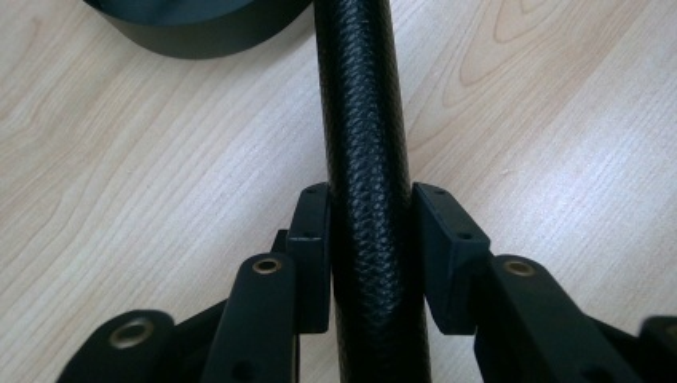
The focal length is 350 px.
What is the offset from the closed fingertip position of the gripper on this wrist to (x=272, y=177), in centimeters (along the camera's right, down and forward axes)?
(-4.4, -1.5, 6.6)

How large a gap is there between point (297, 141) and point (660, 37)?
0.188 meters

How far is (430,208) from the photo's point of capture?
3.54 inches

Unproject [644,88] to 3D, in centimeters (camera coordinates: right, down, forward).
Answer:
(15.0, -5.1, 16.9)

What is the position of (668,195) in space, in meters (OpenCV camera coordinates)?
(0.154, 0.002, 0.161)

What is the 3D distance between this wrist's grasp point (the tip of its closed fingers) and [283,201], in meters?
0.074

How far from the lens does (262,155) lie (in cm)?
18.2

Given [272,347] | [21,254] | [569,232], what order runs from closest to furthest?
[272,347]
[569,232]
[21,254]

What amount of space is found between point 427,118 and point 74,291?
0.670 feet

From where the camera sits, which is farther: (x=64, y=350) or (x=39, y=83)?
(x=39, y=83)

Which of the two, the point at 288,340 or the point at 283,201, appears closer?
the point at 288,340

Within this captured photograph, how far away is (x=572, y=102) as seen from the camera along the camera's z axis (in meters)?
0.171

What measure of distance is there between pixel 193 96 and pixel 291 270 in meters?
0.154

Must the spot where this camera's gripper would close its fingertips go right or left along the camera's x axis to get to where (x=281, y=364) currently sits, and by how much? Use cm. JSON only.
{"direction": "left", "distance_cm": 1.8}

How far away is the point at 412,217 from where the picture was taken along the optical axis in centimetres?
9.5

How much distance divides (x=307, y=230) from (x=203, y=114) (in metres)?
0.136

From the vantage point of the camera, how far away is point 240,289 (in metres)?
0.065

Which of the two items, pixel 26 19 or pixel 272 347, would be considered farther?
pixel 26 19

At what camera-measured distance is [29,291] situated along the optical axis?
0.182m

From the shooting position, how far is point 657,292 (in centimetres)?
15.6

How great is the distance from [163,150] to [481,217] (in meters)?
0.169

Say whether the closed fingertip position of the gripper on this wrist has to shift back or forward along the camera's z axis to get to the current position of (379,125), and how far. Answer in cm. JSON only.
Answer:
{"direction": "back", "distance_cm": 2.0}

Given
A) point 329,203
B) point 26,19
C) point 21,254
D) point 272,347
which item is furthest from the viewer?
point 26,19

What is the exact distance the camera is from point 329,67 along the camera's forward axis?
0.321 ft

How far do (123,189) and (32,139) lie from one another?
6.5cm

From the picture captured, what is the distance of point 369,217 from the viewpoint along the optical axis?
0.295ft

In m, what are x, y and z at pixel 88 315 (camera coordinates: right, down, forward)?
(-0.129, 0.064, 0.177)
